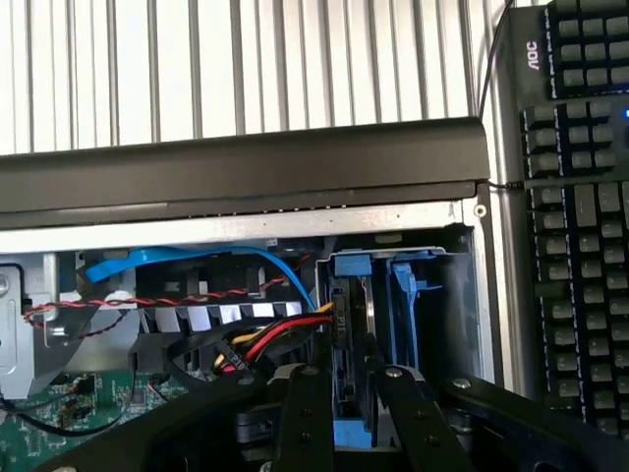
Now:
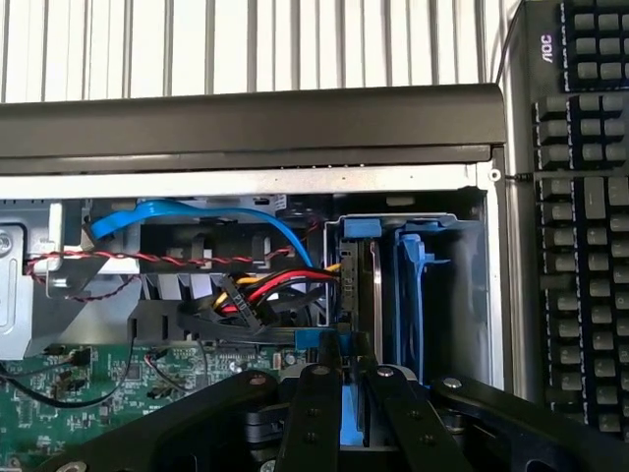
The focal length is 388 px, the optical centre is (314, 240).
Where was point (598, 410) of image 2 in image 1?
[595, 414]
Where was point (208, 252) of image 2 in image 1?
[204, 283]
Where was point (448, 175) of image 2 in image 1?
[435, 213]
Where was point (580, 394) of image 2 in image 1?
[578, 399]
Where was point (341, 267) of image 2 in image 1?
[333, 307]
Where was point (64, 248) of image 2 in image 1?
[60, 297]
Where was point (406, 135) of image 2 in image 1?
[391, 174]
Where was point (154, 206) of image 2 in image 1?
[147, 254]
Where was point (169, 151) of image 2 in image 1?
[159, 201]
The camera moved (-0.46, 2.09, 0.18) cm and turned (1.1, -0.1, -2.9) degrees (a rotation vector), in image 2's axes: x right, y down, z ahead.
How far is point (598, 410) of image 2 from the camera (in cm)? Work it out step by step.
In image 1: (595, 414)
Lens distortion: small
Without the rotation = (595, 414) rotated by (-1.1, 0.1, 2.9) degrees = (589, 437)
Disparity in y = 437 - 410 = 27 px
Pixels from centre = 437 - 240 = 197 px
Depth = (focal length · move down - pixels from centre · move ahead) / disparity = (388 · 2.09 - 197 · 0.18) / 27 = (810.92 - 35.46) / 27 = 775.46 / 27 = 28.7 cm
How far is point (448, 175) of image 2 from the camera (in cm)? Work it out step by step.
In image 1: (435, 213)
Lens distortion: small
Without the rotation = (435, 213) rotated by (-1.1, 0.1, 2.9) degrees = (437, 227)
Disparity in y = 227 - 175 = 52 px
Pixels from centre = 227 - 240 = -13 px
Depth = (focal length · move down - pixels from centre · move ahead) / disparity = (388 · 2.09 - (-13) · 0.18) / 52 = (810.92 - (-2.34)) / 52 = 813.26 / 52 = 15.6 cm
